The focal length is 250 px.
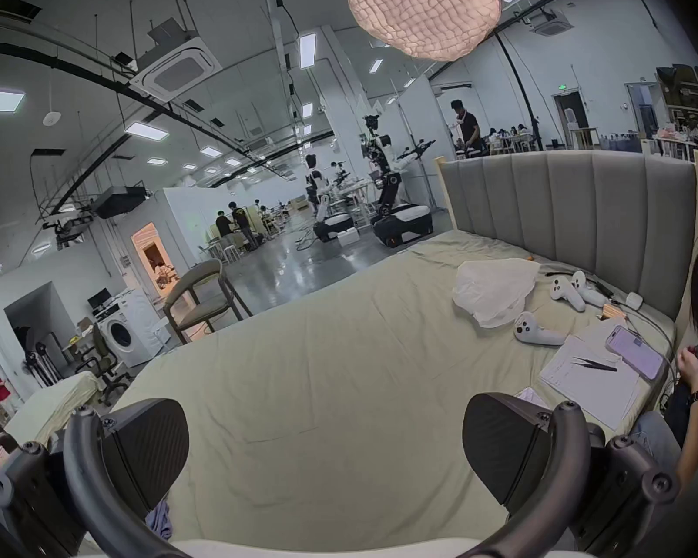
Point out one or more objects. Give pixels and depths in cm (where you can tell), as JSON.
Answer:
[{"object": "grey headboard", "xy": [566, 195]}, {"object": "white plastic bag", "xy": [492, 290], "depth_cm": 60.2}, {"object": "phone", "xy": [635, 351]}]

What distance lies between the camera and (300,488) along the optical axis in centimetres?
35.2

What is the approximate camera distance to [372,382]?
0.563 metres

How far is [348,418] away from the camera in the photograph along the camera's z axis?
1.601ft

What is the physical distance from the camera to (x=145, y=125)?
108.41 inches

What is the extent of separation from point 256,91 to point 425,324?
8.409 meters

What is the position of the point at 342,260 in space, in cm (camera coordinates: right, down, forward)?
(-8.4, -23.1, 311.7)

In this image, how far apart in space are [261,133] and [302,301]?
321.70 inches

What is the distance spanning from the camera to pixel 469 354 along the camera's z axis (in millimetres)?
524

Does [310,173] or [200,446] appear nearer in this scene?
[200,446]

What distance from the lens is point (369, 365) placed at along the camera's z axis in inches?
24.43

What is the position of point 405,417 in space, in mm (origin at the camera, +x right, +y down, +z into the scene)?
(119, 278, 443)

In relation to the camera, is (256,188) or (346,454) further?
(256,188)

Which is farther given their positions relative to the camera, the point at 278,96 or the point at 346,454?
the point at 278,96

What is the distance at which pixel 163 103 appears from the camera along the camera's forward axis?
2.982 metres

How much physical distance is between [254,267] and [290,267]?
146.9 cm

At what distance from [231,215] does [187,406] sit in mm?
7259

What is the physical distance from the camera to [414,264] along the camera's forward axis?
1.064m
